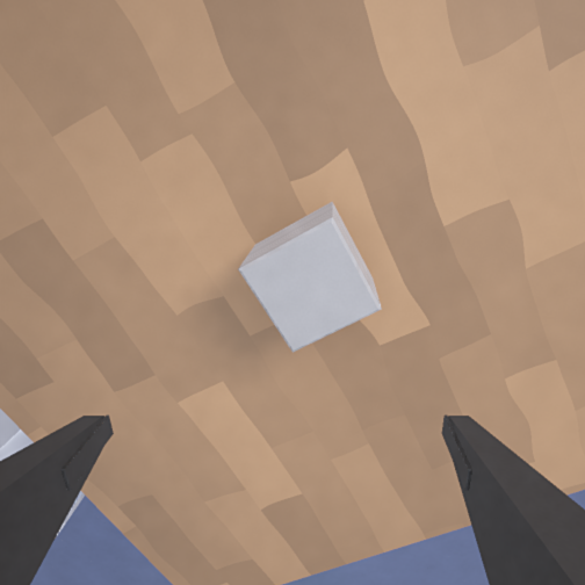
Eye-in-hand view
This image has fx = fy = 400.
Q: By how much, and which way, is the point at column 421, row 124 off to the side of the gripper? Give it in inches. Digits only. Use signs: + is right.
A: 2
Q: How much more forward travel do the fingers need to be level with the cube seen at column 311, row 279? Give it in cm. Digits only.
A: 8
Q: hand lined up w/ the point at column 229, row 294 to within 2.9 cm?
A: No.
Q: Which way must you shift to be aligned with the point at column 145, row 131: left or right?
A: left
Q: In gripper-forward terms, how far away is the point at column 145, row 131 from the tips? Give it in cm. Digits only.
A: 12
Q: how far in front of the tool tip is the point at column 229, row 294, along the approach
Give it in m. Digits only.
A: 0.12
